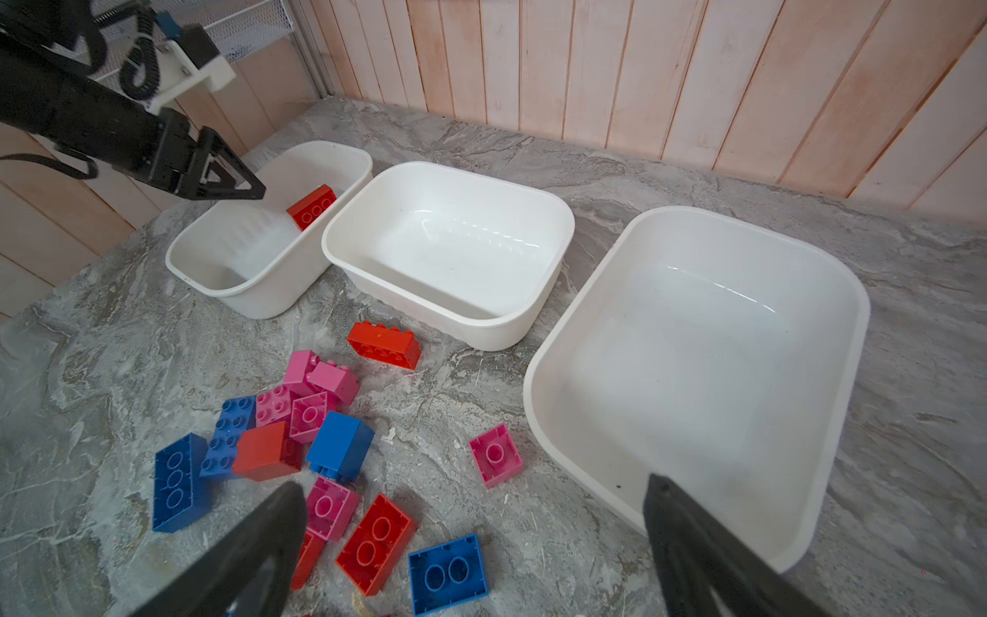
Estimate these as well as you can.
<question>Is pulling the pink brick at (330, 378) to the left in the photo a way to move it away from the pink square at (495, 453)?</question>
<answer>yes</answer>
<question>After mirroring the image horizontally, which of the two has the smaller x coordinate, the pink brick at (330, 378) or the pink square?</question>
<answer>the pink square</answer>
